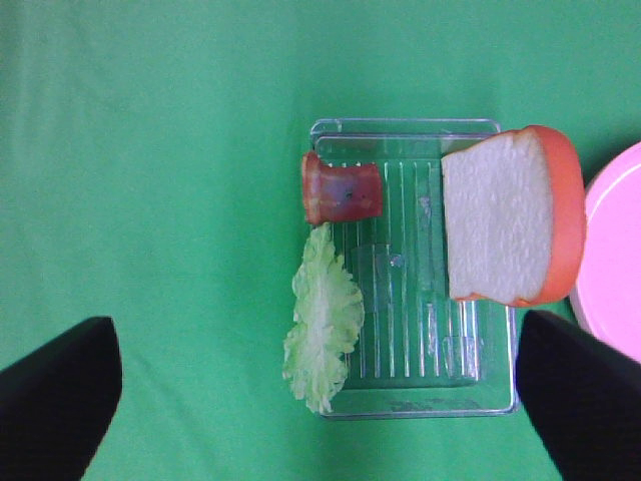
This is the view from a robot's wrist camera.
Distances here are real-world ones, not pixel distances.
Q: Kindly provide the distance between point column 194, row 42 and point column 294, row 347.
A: 0.245 metres.
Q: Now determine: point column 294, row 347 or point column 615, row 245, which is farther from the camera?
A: Point column 615, row 245.
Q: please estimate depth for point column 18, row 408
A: 0.082 metres.
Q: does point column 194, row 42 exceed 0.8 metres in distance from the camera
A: No.
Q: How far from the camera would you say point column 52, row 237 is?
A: 0.355 metres.
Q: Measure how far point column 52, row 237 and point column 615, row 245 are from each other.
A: 0.413 metres.
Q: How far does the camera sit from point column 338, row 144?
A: 0.353 metres.
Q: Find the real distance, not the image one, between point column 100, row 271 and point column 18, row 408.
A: 0.293 metres.
